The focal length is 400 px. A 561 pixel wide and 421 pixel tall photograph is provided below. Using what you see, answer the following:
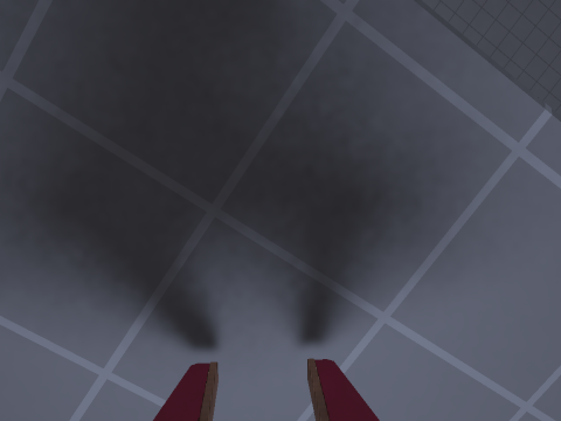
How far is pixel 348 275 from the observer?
4.35 inches

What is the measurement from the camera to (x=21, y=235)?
0.10 m

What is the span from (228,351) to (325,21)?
0.09m

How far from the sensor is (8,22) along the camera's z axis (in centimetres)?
8.8

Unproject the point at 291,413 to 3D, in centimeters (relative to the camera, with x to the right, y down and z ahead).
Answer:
(0.3, 6.1, 12.0)

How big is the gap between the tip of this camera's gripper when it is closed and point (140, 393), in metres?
0.04

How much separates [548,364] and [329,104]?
0.339 feet

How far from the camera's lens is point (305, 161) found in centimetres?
10.2

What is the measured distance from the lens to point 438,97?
0.10m

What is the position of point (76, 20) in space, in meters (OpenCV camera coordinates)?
(-0.047, -0.043, 0.089)

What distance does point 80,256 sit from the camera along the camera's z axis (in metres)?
0.10

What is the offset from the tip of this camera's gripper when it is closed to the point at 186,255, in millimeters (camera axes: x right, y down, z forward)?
(-20, -30, 1)

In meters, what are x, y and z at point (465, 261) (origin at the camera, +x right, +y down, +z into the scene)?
(0.051, 0.014, 0.113)

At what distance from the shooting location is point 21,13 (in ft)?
0.29

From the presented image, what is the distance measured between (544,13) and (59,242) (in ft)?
3.85

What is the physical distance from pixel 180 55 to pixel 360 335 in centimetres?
8.9

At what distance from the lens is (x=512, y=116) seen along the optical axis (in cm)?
10.4

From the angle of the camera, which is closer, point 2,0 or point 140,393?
point 2,0

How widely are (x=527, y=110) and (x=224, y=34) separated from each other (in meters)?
0.08

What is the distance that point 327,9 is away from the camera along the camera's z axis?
93 millimetres

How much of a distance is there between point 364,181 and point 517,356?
0.07 m
